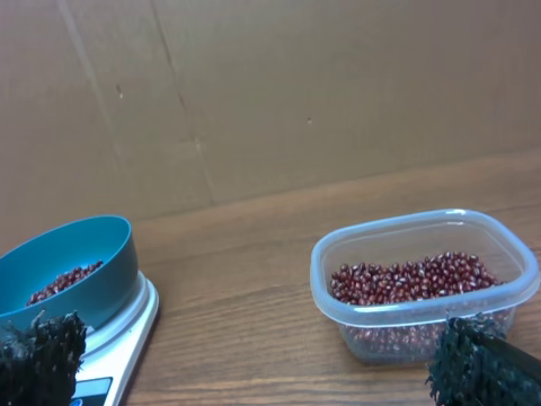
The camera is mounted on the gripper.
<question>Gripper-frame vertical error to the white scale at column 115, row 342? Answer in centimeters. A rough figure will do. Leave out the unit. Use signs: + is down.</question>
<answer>20</answer>
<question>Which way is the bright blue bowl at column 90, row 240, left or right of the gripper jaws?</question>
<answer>left</answer>
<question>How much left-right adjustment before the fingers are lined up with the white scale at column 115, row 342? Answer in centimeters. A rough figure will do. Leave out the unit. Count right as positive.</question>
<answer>-14</answer>
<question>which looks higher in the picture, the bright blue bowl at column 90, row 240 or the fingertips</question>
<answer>the bright blue bowl at column 90, row 240</answer>
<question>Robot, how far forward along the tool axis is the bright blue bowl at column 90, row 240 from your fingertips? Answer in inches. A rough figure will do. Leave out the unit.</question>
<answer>12</answer>
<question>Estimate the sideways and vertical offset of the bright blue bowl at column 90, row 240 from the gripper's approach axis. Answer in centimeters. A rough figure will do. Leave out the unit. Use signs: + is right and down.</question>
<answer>[-21, 16]</answer>
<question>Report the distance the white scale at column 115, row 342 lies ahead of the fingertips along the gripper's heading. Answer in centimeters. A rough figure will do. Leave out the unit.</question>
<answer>19</answer>
